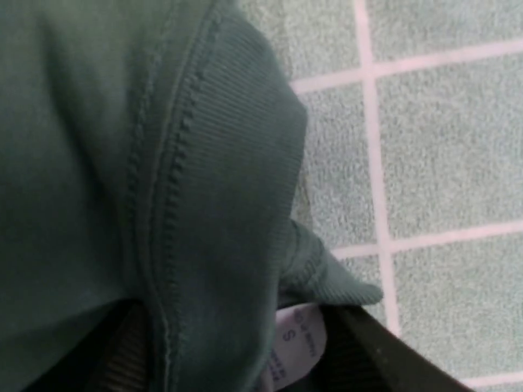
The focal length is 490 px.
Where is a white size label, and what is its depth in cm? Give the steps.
Location: (296, 337)
Edges: (274, 344), (322, 356)
Apparent size = √((322 - 274)² + (356 - 344)²) = 49 px
Actual size ≈ 1.1 cm
Depth = focal length · actual size / apparent size = 490 · 1.1 / 49 = 11.0 cm
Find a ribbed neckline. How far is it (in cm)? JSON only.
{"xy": [233, 136], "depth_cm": 11.2}
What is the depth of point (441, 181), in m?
0.14
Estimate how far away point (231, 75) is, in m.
0.11
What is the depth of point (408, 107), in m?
0.13
